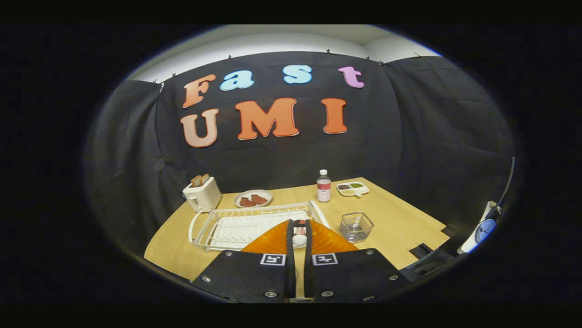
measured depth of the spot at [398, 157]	36.1 inches
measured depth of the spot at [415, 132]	29.1 inches
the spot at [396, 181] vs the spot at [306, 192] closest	The spot at [306, 192]
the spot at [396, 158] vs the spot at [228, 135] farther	The spot at [396, 158]
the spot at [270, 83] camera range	27.8 inches
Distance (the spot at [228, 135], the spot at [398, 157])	46.2 inches
